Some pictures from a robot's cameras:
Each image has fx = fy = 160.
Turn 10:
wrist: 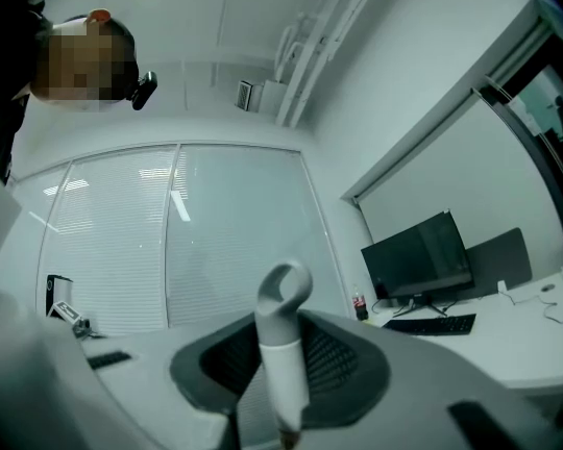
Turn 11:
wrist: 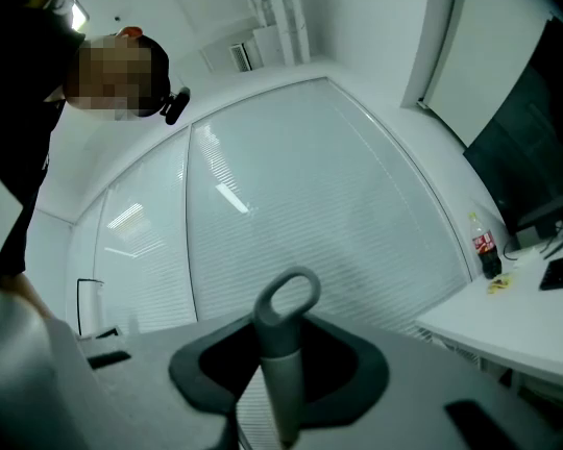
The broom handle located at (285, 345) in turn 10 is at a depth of 74 mm.
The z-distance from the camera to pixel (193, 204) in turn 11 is 766 mm.
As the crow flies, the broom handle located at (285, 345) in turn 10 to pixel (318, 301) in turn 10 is 1027 mm.
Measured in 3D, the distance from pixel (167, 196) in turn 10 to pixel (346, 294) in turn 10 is 1445 mm.
